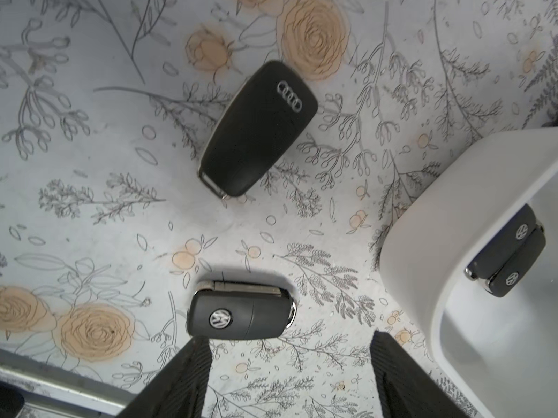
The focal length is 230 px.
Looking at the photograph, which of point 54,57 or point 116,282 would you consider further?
point 116,282

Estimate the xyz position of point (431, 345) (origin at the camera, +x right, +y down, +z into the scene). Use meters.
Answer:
(0.081, 0.068, 0.122)

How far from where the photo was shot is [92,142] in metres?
0.118

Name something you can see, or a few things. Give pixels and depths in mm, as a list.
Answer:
- Audi key (259, 126): 114 mm
- white storage box (418, 253): 132 mm
- black car key (242, 314): 146 mm

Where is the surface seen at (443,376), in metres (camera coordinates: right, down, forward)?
(0.178, 0.170, 0.247)

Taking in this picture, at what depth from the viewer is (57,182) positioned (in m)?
0.119

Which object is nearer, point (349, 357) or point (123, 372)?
point (123, 372)

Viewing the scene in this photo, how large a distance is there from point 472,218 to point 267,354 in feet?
0.523

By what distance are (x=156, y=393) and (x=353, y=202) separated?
0.455 ft

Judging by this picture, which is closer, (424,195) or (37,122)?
(37,122)

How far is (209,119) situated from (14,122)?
8.4 centimetres

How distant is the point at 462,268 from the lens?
0.355 feet

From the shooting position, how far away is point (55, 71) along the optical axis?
4.26 inches

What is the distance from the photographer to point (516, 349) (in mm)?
245

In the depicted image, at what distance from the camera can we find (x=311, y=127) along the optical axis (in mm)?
141

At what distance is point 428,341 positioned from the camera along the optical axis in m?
0.122

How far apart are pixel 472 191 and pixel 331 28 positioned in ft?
0.379

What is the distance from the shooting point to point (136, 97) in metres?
0.117
